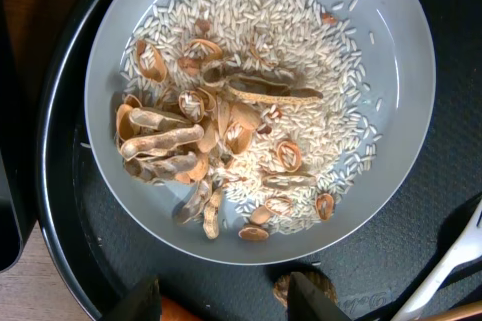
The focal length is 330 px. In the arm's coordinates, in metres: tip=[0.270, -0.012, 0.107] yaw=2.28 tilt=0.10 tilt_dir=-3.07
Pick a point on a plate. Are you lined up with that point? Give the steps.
Plate: at (398, 60)
Where the gripper would land: (214, 169)
Offset right in the image: about 0.102 m
Offset up in the image: about 0.062 m
Image right, in the arm's axes = (cos(yaw), sin(yaw)) = (cos(2.28), sin(2.28)) = (-0.651, 0.759)
Image up, in the arm's axes = (-sin(yaw), cos(yaw)) = (-0.759, -0.651)
Move = offset right * image right + offset up * image up = 0.102 * (-0.651, 0.759) + 0.062 * (-0.759, -0.651) = (-0.113, 0.037) m
Target = tip + move = (0.270, -0.012) + (-0.113, 0.037) = (0.157, 0.025) m
Distance to move = sqrt((-0.113)^2 + 0.037^2) = 0.119 m
Lined up (within 0.02 m)? 0.119 >= 0.02, so no
